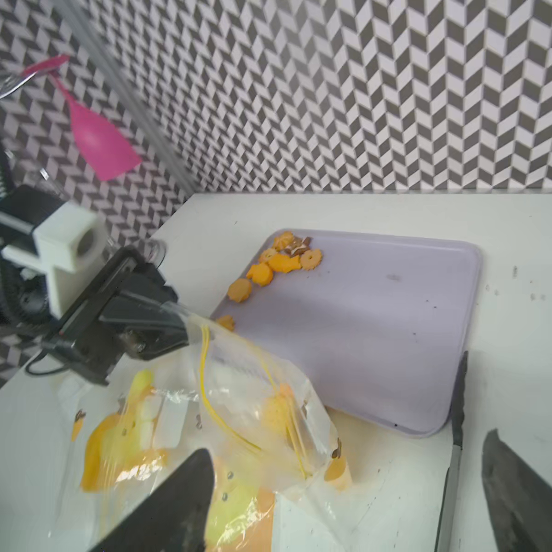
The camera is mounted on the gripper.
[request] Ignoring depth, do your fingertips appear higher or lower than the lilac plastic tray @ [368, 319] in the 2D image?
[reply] Lower
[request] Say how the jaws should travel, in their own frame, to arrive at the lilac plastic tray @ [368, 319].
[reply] Right by 6cm; down by 14cm; forward by 29cm
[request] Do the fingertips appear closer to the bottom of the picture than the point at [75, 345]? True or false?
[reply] True
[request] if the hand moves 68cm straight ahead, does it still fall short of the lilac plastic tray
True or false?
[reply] False
